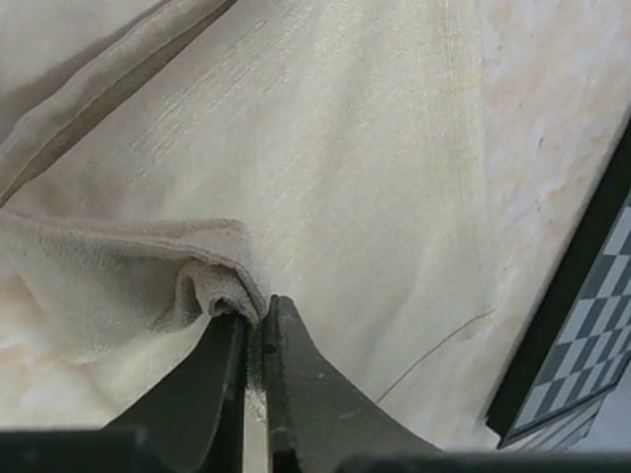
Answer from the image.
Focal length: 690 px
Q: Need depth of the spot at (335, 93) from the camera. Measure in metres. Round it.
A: 0.23
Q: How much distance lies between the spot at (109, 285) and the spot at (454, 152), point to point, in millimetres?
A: 194
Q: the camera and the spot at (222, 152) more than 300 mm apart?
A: no
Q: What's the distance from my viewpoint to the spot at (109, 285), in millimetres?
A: 148
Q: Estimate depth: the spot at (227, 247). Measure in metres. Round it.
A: 0.14
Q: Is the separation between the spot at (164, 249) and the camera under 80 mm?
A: no
